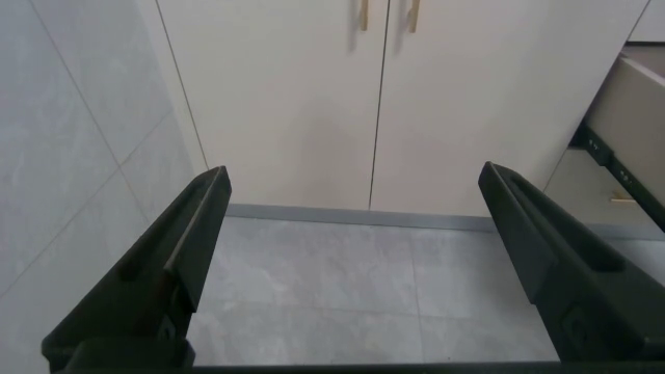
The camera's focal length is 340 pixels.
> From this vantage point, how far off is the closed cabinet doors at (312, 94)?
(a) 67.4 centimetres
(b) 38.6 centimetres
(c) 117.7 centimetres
a
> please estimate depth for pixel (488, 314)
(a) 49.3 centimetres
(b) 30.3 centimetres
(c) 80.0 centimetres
c
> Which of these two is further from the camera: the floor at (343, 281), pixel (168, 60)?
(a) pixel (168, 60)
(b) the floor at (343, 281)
b
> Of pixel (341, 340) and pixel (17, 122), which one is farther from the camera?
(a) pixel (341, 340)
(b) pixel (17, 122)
a
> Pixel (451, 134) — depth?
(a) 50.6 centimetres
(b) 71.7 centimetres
b
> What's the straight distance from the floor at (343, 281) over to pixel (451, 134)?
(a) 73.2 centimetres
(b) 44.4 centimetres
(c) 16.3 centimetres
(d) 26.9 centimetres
b
